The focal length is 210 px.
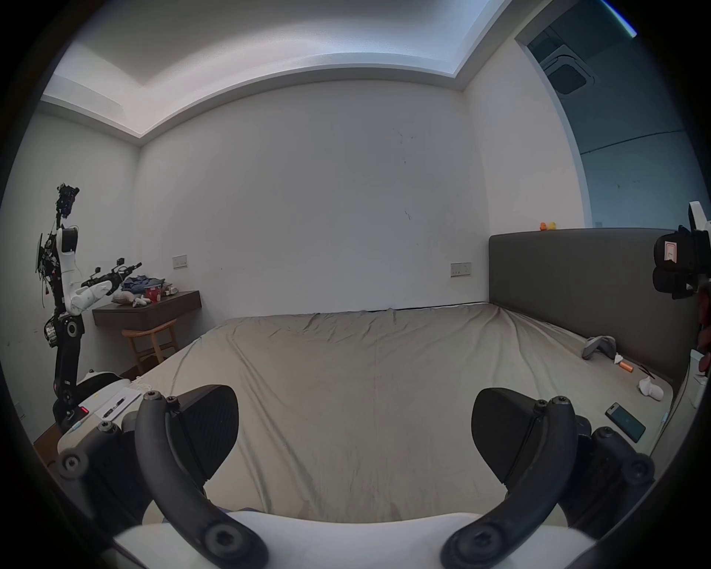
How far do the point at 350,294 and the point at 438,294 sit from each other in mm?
628

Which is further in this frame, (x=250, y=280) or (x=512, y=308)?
(x=250, y=280)

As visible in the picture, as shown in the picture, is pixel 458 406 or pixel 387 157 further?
pixel 387 157

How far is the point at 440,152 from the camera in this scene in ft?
4.220

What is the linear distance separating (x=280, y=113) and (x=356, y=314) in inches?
63.54

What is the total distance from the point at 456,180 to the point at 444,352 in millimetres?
1243

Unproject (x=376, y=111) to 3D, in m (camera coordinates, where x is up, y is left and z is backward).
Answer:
(1.302, -0.149, -1.220)

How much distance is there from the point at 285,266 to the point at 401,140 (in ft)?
4.023

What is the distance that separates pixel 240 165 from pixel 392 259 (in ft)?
4.316

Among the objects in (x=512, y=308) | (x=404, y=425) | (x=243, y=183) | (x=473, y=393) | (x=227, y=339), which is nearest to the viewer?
(x=404, y=425)

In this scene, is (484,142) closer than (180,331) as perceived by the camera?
Yes

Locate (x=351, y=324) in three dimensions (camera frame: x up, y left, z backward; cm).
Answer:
(-22.2, 2.6, -117.9)

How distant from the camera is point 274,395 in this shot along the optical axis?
0.564m

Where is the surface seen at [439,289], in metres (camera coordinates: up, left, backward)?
(-0.028, -0.593, -1.435)

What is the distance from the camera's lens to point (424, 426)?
16.39 inches

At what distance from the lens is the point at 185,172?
47.47 inches

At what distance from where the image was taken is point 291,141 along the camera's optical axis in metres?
1.235

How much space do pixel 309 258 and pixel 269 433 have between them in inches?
43.70

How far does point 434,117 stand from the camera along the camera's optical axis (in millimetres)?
1235

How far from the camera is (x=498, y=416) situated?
0.061m

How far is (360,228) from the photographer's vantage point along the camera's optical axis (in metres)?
1.354

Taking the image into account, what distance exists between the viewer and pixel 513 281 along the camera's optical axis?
44.42 inches

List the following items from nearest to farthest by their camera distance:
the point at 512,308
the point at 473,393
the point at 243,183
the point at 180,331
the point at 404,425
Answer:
the point at 404,425 → the point at 473,393 → the point at 512,308 → the point at 243,183 → the point at 180,331
